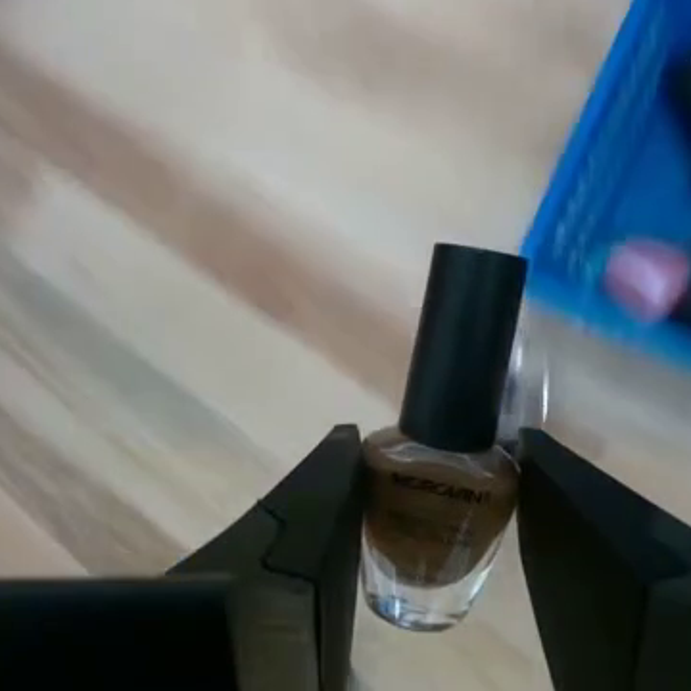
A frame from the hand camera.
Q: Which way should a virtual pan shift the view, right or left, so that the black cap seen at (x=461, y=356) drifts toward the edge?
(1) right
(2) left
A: (2) left
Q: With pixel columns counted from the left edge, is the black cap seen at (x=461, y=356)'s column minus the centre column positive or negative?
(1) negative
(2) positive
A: (2) positive
